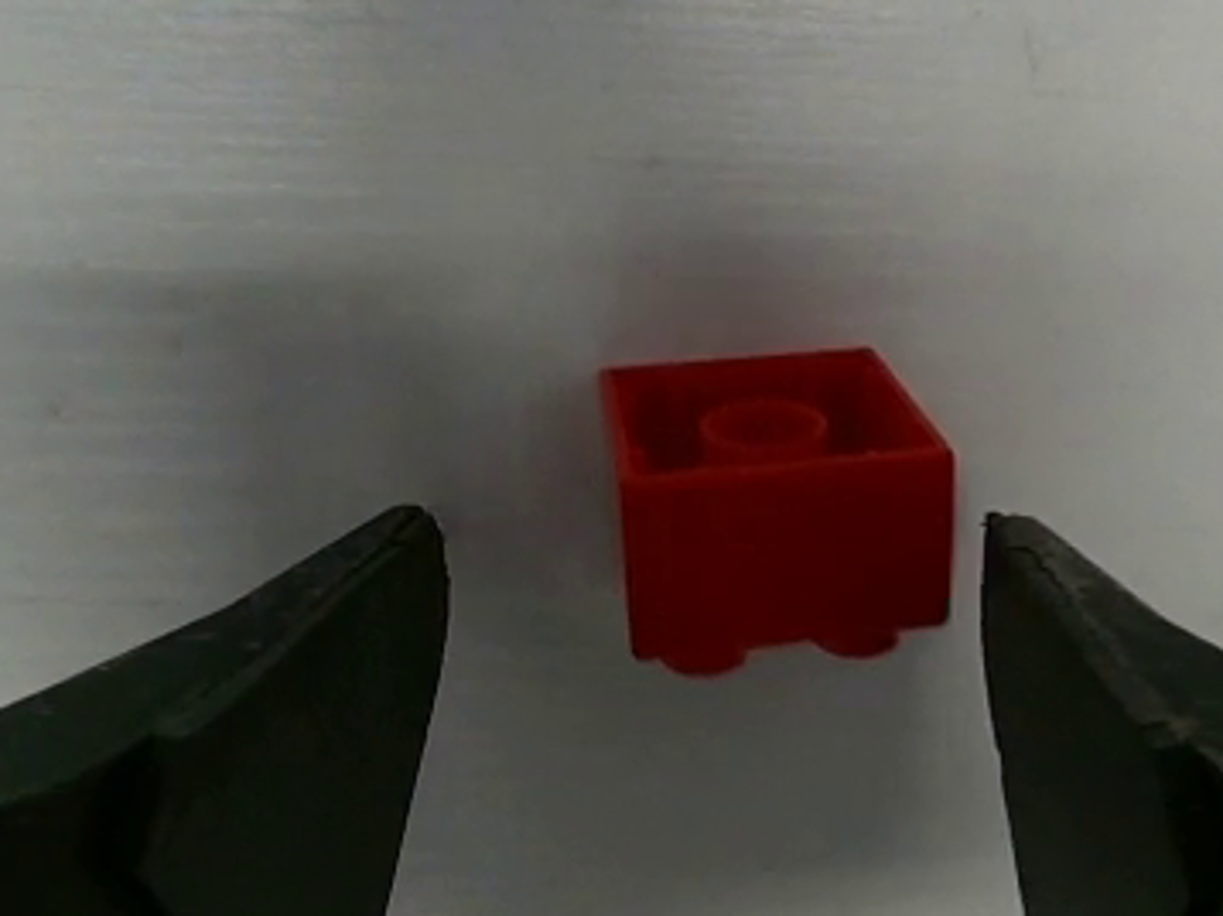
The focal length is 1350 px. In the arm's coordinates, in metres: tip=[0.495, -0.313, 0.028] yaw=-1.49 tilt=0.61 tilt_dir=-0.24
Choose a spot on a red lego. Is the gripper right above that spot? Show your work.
Red lego: at (787, 483)
Where the gripper would land: (708, 542)
Error right in the image ≈ 0.004 m
Error up in the image ≈ 0.015 m
Image right, in the arm's axes = (cos(yaw), sin(yaw)) = (cos(-1.49), sin(-1.49)) = (0.081, -0.997)
Image up, in the arm's axes = (-sin(yaw), cos(yaw)) = (0.997, 0.081)
Move = error right · image right + error up · image up = 0.004 · (0.081, -0.997) + 0.015 · (0.997, 0.081) = (0.015, -0.003) m
New position = tip + move = (0.495, -0.313) + (0.015, -0.003) = (0.510, -0.316) m
Distance to move = √(0.015² + (-0.003)²) = 0.015 m
Lined up (within 0.02 m)? 0.015 < 0.02, so yes
